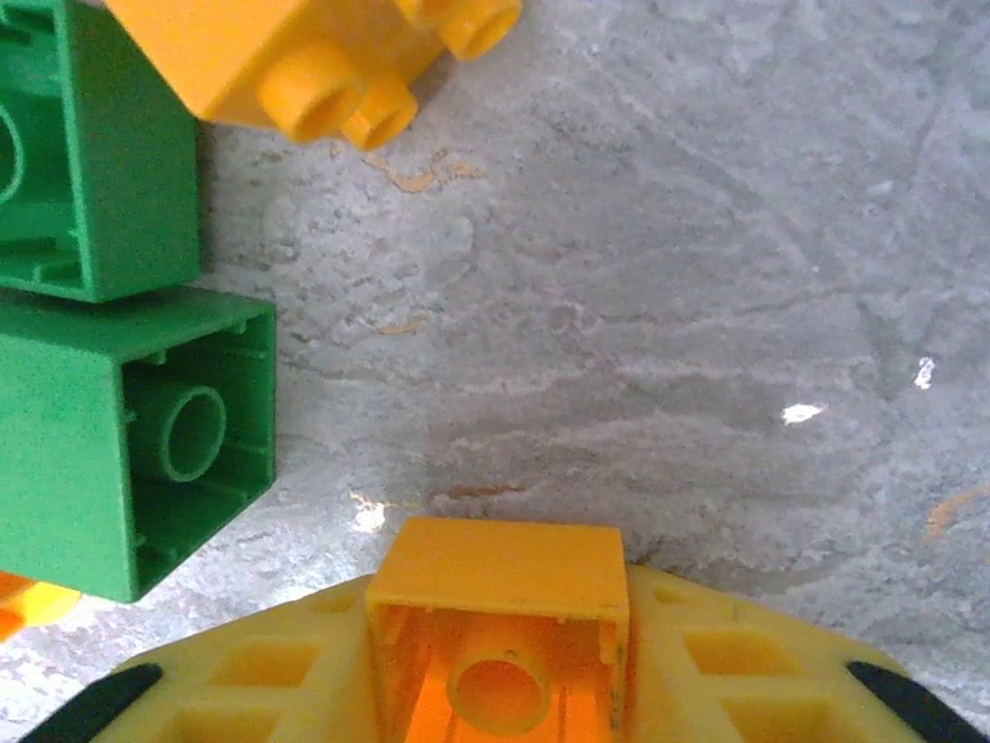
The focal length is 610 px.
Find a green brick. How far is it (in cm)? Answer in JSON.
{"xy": [109, 410], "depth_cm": 6.4}
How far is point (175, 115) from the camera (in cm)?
7.8
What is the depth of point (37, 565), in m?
0.073
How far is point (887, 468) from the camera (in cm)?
8.0
